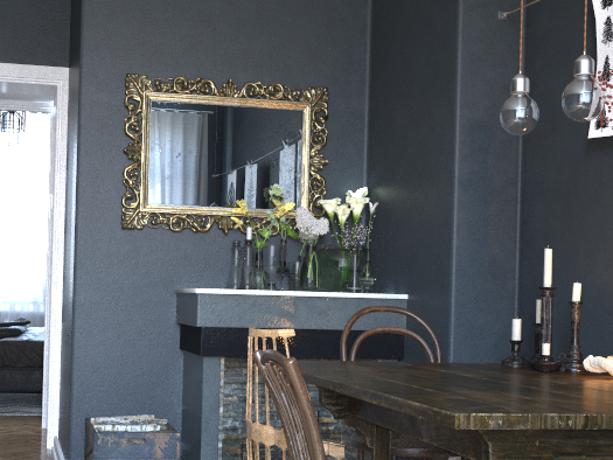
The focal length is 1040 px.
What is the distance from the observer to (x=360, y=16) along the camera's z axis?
5504 mm

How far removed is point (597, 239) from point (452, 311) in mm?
722

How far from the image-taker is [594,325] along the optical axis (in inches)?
152

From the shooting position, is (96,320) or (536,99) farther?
(96,320)

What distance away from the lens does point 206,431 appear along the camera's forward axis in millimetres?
4597

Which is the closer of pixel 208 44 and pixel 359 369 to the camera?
pixel 359 369

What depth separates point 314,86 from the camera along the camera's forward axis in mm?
5411

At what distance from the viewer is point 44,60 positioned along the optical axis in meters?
6.15

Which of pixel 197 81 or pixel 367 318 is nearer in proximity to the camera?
pixel 367 318

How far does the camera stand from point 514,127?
9.96ft

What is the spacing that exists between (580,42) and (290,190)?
1.75m

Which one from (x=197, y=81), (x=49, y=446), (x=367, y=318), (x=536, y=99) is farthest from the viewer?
(x=49, y=446)

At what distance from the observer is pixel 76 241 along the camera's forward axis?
198 inches

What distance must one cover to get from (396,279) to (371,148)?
787mm

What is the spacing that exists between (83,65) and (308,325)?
5.60 feet

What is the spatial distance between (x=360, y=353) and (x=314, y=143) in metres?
1.20

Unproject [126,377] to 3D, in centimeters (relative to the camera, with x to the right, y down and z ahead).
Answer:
(-89, 73, 506)

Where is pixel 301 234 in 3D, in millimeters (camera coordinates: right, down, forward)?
(-26, 22, 5230)

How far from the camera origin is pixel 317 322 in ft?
15.5

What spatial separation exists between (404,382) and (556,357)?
156 centimetres

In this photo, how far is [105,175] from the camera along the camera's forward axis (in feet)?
16.7

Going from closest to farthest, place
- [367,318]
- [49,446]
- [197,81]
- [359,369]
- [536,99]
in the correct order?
[359,369]
[536,99]
[367,318]
[197,81]
[49,446]

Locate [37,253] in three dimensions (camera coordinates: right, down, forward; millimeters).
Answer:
(-2750, 241, 10438)
